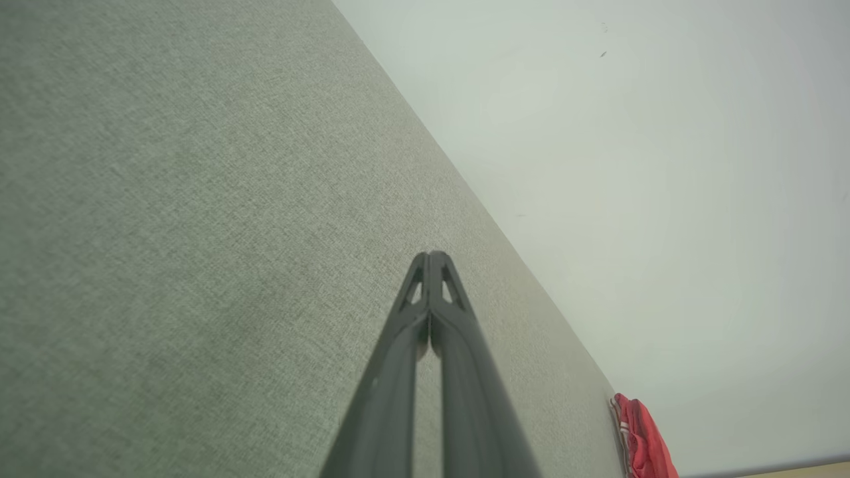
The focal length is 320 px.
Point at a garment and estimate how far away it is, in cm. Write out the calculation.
Position in the image: (641, 435)
Opposite edges: (622, 444), (659, 431)
Span in the image = sqrt((659 - 622)^2 + (444 - 431)^2) = 39 px
Real span: about 6.2 cm
Distance from the camera = focal length * real span / span in the image = 320 * 6.2 / 39 = 50.9 cm
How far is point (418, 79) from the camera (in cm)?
54.9
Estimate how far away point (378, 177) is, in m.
0.321
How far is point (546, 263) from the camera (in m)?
0.699
